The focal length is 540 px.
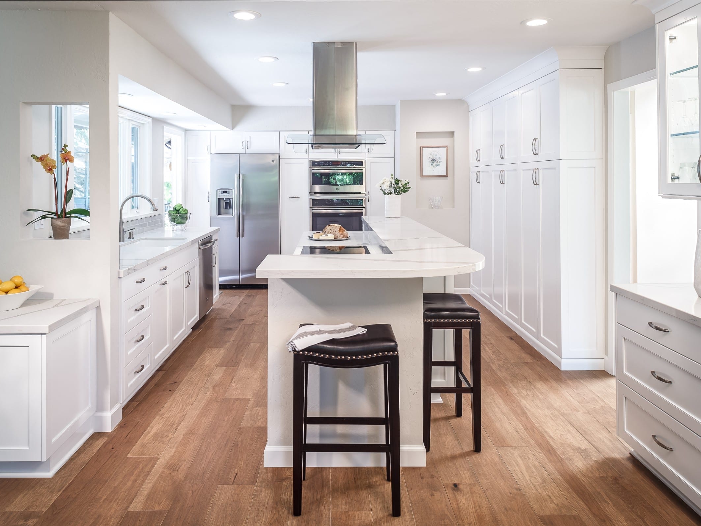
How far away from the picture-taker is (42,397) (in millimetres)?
2387

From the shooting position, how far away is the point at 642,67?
3.52 meters

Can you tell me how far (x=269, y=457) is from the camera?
8.42ft

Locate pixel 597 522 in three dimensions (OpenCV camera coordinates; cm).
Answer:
(96, 101, 213)

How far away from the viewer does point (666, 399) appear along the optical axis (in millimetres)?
2295

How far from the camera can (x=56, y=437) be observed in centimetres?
249

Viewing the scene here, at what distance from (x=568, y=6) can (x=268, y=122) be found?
4.64 meters

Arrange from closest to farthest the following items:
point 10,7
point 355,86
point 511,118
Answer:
point 10,7 < point 355,86 < point 511,118

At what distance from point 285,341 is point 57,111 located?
2.57 metres

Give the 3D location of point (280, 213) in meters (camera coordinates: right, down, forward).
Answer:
(-0.93, -0.66, 7.14)

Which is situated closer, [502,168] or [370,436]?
[370,436]

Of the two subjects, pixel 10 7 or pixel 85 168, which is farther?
pixel 85 168

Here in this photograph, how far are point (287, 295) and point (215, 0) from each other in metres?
1.63

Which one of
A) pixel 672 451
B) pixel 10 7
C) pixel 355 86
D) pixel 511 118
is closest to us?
pixel 672 451

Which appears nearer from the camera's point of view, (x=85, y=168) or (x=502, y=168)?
(x=85, y=168)

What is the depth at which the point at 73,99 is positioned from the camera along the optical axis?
2.87 m

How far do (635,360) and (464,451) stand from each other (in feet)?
3.03

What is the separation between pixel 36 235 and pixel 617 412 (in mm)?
3547

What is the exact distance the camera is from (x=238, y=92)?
5.92 meters

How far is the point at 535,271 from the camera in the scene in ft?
14.8

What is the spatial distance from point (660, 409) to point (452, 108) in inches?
192

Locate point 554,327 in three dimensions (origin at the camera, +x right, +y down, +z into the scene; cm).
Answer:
(155, 49, 417)

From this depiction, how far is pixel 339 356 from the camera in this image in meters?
2.11
